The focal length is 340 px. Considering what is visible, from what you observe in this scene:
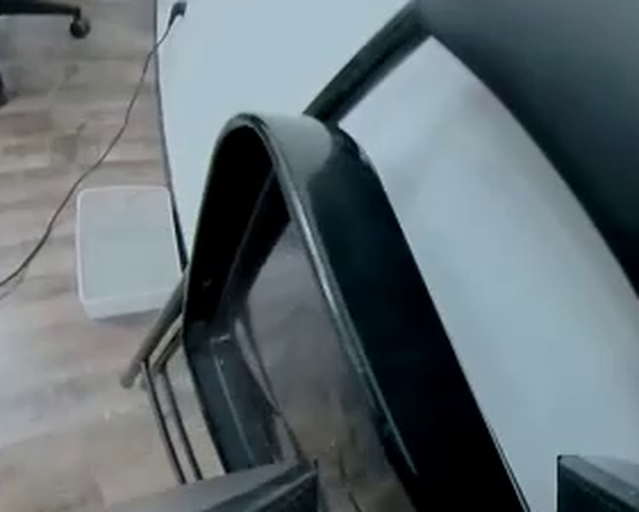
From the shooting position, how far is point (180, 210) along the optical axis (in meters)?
0.81

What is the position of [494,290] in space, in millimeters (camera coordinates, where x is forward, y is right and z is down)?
(189, 105, 20)

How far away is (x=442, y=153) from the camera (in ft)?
0.70

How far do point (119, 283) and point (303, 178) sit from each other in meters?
0.76

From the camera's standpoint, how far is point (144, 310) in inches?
28.88

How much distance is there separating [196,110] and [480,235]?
0.63m

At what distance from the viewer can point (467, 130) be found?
19.5 centimetres

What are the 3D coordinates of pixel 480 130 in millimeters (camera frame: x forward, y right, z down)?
(186, 92, -78)

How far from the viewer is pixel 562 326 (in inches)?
5.94

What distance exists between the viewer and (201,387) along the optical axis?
25.9 cm

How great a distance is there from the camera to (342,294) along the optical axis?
0.09 meters

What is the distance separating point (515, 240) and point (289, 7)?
1.196 ft

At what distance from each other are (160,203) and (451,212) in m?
0.79

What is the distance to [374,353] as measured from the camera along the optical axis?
0.08m

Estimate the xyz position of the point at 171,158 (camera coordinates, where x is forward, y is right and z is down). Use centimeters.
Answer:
(86.3, -36.5, -23.7)

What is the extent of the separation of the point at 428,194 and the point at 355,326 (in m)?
0.17

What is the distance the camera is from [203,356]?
262 millimetres
